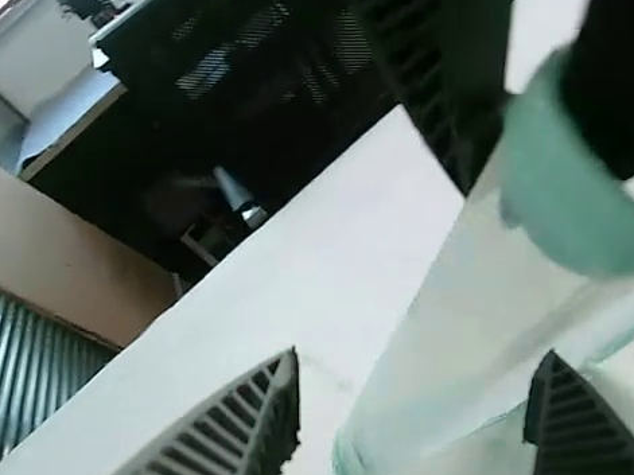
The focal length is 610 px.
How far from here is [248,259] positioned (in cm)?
53.3

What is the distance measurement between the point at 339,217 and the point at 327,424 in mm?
171

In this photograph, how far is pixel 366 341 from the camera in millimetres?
372

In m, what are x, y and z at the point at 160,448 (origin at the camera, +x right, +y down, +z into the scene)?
(-0.024, 0.033, 0.096)

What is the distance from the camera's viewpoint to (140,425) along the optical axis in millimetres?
496

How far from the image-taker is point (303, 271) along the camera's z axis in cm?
46.3

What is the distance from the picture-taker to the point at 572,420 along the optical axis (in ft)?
0.331

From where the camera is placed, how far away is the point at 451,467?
0.283 metres

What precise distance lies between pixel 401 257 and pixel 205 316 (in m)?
0.209

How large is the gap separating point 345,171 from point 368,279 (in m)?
0.130

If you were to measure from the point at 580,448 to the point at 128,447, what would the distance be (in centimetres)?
46.1

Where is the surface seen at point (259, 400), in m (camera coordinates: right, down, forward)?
(-0.010, 0.029, 0.110)

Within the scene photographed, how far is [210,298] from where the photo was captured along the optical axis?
0.540 m

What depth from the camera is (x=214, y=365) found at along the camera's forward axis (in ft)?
1.551

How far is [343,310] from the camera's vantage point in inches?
15.91

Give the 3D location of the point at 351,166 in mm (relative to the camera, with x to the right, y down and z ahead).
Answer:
(29, -59, 502)

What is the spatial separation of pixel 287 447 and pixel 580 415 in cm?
5.3

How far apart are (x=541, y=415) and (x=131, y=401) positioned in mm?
484
